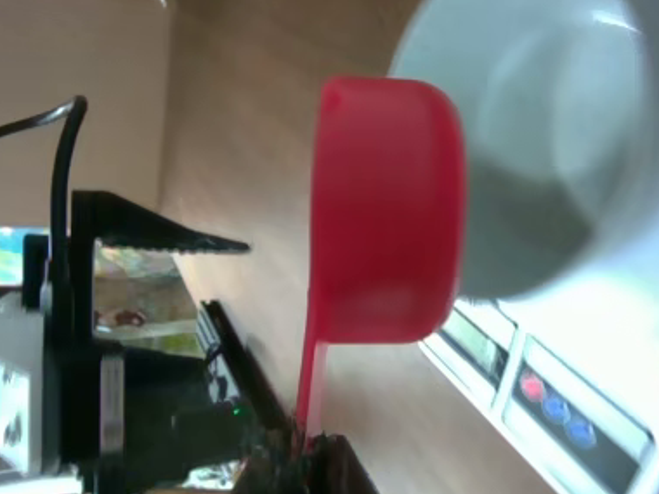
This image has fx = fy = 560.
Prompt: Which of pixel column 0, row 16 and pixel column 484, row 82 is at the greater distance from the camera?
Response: pixel column 0, row 16

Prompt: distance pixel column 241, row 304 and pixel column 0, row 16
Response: approx. 57.3 centimeters

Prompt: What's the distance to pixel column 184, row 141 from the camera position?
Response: approx. 86.3 centimeters

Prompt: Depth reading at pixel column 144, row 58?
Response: approx. 91.2 centimeters

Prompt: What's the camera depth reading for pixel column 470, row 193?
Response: approx. 25.3 centimeters

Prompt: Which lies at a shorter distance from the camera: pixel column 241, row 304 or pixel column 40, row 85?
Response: pixel column 241, row 304

